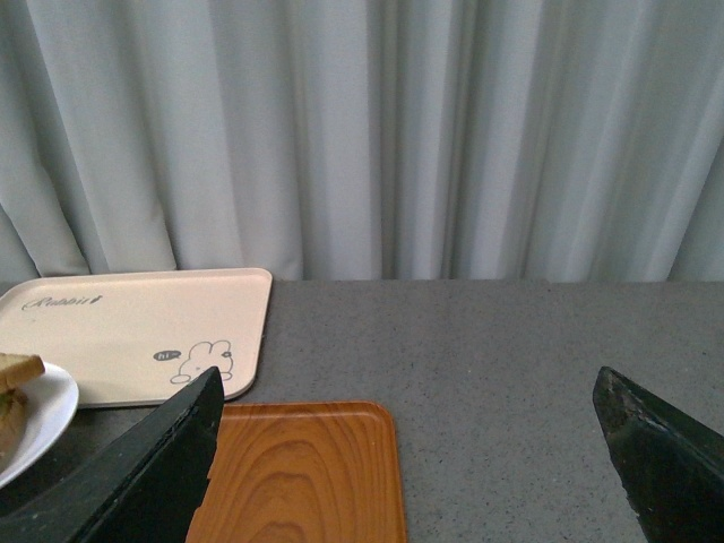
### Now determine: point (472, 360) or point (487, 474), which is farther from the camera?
Point (472, 360), I'd say.

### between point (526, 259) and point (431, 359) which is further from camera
My answer is point (526, 259).

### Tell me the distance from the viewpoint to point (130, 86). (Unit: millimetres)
550 mm or so.

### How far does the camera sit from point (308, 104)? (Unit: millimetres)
Its depth is about 580 mm.

